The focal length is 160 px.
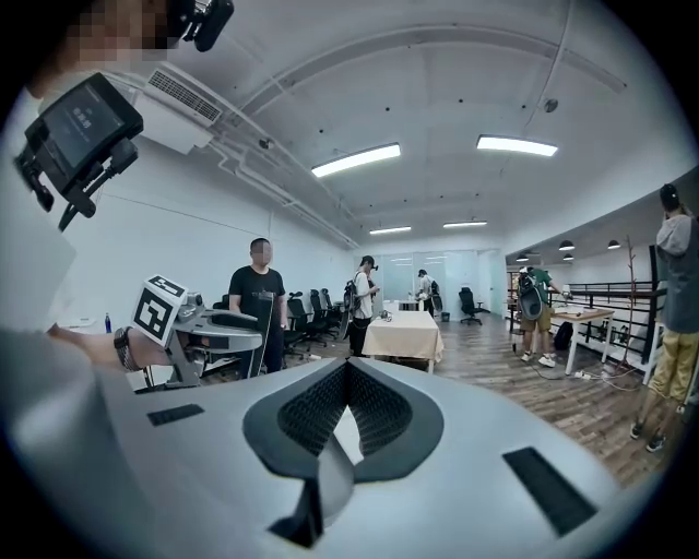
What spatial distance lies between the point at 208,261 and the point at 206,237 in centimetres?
33.4

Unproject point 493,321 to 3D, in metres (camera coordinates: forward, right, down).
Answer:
(3.978, 4.368, 1.326)

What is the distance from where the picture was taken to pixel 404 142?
2301 millimetres

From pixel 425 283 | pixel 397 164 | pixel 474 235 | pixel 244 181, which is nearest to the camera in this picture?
pixel 244 181

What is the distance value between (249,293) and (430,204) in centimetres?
513.0

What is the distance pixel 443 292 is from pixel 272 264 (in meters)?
4.994

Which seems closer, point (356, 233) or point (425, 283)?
point (425, 283)

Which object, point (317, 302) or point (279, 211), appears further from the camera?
point (317, 302)

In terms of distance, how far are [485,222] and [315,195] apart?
4.584 meters

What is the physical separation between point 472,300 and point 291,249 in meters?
5.368

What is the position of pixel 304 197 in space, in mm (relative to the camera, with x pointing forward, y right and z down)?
(3584, -1050, -1901)

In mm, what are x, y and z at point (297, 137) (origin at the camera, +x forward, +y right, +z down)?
(2159, -841, -2315)

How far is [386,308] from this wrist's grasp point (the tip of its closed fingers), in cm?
249.9

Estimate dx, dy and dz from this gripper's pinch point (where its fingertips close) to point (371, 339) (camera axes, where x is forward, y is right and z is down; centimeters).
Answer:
(178.1, 28.1, 67.6)

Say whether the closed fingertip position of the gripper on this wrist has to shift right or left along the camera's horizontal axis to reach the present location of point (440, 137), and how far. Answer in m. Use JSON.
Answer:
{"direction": "right", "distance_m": 1.543}

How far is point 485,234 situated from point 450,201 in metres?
1.721

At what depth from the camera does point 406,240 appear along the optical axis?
17.717 ft

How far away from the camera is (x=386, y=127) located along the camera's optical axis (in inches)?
79.13

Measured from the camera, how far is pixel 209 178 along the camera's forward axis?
1.735m

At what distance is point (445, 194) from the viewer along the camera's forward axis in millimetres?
3893

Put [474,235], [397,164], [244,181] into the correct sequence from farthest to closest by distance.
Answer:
[474,235] > [397,164] > [244,181]

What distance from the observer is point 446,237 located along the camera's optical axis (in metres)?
4.934

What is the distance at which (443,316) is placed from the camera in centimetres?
483.3

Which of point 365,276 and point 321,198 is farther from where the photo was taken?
point 321,198

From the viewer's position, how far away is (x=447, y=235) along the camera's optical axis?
193.74 inches

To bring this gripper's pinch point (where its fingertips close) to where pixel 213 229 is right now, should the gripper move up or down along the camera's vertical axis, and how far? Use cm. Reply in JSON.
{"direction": "up", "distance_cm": 73.6}

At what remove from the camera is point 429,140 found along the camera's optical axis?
216.9 cm
